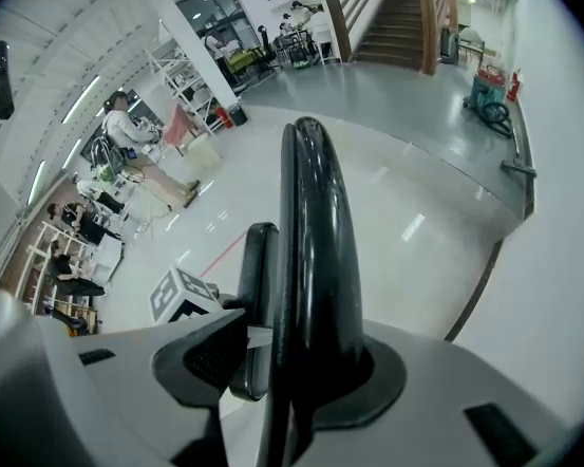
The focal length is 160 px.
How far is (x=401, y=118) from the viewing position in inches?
36.58

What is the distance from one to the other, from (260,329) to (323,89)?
88.30 inches

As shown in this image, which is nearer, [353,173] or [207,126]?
[353,173]

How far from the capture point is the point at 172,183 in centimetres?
164.4

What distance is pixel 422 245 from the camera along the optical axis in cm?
82.0

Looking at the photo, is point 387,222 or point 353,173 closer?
point 387,222

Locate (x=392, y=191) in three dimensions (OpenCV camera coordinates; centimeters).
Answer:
(70.5, -28.9, 101.6)

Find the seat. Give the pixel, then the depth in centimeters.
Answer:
[255,280], 28.7 centimeters

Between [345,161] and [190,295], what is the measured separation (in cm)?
141.6

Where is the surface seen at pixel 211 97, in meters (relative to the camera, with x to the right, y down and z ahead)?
(-1.331, -2.335, 2.044)

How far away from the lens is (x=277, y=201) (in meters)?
1.299

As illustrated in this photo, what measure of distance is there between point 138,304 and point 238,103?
10.753 feet

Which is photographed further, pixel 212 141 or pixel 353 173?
pixel 212 141

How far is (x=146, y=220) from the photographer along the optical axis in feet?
6.789

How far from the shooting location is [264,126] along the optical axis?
198.8 centimetres

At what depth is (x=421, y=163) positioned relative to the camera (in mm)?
835

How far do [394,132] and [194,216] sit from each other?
197.9cm

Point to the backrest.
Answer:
[314,228]

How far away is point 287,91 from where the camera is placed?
1741 mm
